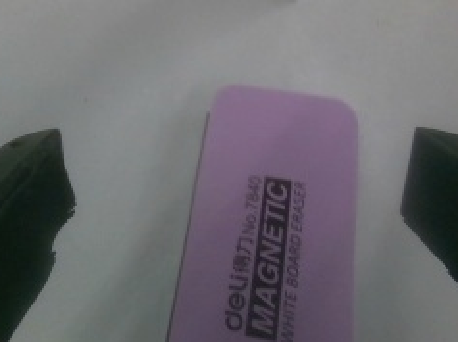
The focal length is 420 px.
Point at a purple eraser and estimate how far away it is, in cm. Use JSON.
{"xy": [264, 300], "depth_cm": 11.7}
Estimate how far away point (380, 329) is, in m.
0.15
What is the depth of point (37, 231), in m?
0.08
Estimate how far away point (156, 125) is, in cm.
17.8
